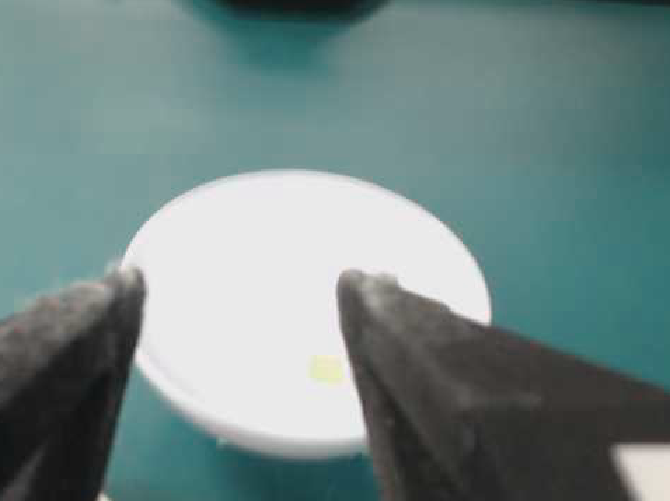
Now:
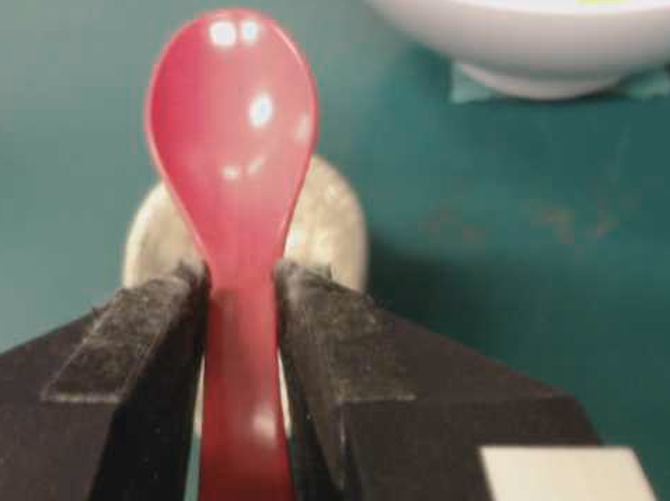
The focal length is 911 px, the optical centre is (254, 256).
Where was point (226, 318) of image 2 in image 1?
out of view
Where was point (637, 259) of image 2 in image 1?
out of view
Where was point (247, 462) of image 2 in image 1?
out of view
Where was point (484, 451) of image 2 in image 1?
on the gripper
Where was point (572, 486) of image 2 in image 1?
on the gripper
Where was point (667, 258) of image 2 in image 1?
out of view
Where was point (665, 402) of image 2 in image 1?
out of view
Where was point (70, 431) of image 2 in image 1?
on the gripper
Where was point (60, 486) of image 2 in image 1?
on the gripper
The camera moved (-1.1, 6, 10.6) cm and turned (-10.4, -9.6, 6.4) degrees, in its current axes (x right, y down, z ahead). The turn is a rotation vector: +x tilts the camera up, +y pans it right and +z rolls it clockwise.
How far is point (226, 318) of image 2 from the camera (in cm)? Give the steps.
In image 1: out of view, so can't triangulate
Estimated depth: about 15.9 cm
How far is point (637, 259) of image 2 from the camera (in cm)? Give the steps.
In image 1: out of view, so can't triangulate
Estimated depth: about 24.1 cm
